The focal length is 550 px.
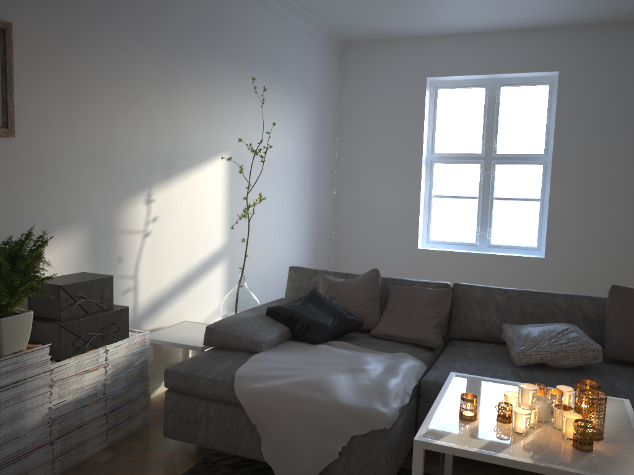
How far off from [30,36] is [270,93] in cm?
224

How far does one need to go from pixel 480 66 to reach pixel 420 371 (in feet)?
11.9

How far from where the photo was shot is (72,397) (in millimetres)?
2418

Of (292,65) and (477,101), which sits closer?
(292,65)

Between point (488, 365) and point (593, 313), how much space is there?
0.74 meters

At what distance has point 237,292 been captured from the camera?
3575mm

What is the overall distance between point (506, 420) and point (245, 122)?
2.96 m

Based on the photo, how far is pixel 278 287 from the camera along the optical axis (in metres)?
4.81

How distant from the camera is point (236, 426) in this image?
2387 millimetres

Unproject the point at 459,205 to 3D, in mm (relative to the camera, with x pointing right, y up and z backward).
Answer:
(1468, 419, -5673)

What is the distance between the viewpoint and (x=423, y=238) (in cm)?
580

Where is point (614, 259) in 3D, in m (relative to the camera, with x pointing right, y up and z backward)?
(2.68, -0.12, -4.94)

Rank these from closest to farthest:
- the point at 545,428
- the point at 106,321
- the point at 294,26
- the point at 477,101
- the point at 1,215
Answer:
1. the point at 545,428
2. the point at 1,215
3. the point at 106,321
4. the point at 294,26
5. the point at 477,101

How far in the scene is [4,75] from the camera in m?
2.27

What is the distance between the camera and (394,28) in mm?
5160

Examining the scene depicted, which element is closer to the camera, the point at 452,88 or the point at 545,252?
the point at 545,252

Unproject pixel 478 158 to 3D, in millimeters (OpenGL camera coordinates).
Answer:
(1625, 886, -5510)

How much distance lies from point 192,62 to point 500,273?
11.4ft

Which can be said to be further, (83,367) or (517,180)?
(517,180)

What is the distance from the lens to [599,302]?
298 centimetres

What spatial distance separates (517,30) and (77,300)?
4530 mm

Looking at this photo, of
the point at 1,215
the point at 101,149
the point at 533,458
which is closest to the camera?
the point at 533,458

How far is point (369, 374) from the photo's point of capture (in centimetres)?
248
